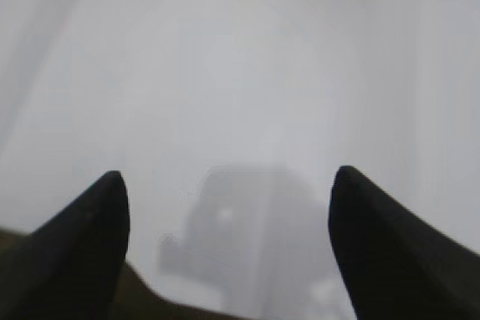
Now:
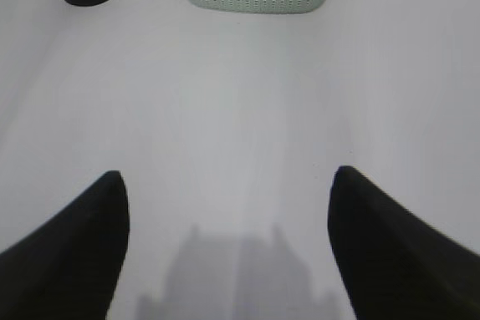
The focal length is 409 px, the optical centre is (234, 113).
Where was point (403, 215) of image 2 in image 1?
on the gripper
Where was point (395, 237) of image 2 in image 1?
on the gripper
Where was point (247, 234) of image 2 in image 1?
[274, 189]
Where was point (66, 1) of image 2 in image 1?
out of view
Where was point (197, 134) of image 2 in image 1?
[231, 79]
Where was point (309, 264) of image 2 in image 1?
hidden
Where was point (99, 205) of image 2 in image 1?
on the gripper
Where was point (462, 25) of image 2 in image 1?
out of view
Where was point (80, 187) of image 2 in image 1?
[109, 124]
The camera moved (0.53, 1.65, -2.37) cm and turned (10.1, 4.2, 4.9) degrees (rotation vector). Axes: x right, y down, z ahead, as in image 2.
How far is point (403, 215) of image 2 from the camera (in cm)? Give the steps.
In image 1: it moves with the camera, so can't triangulate
Estimated depth ≈ 9.0 cm
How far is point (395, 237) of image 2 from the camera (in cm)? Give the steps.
In image 1: it moves with the camera, so can't triangulate
Estimated depth ≈ 8.2 cm
